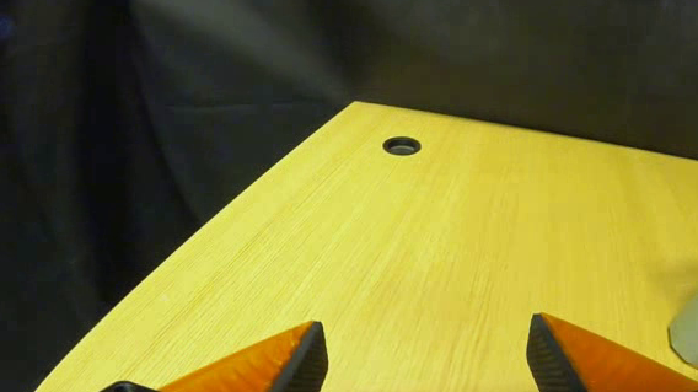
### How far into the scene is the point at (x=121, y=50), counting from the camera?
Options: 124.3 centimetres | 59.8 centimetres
59.8 centimetres

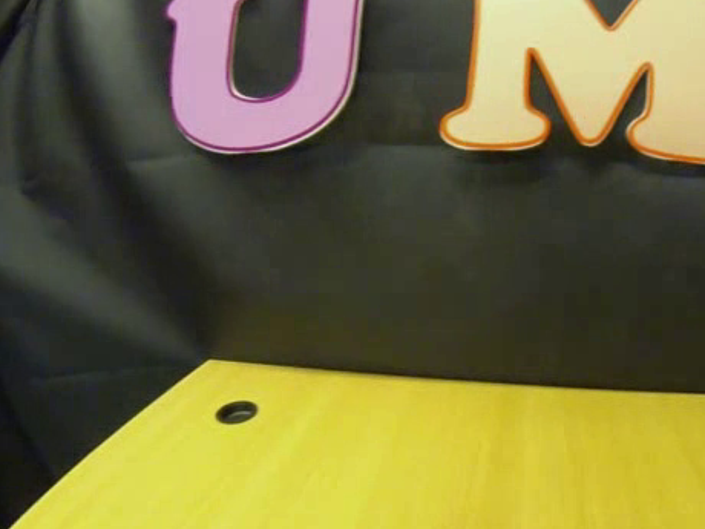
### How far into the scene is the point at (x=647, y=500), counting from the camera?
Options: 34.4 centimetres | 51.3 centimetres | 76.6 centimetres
34.4 centimetres

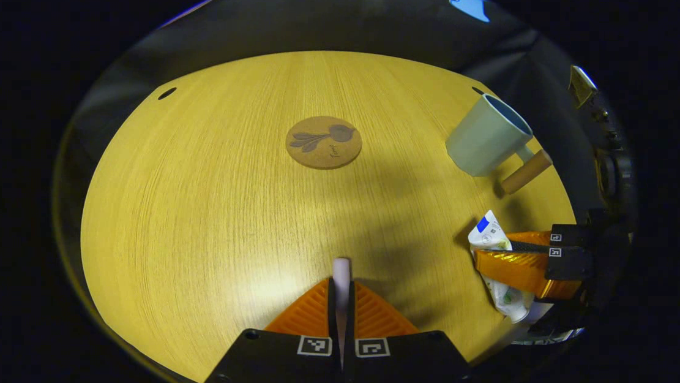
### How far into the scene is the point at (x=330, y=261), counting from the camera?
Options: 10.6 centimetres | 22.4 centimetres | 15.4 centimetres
15.4 centimetres

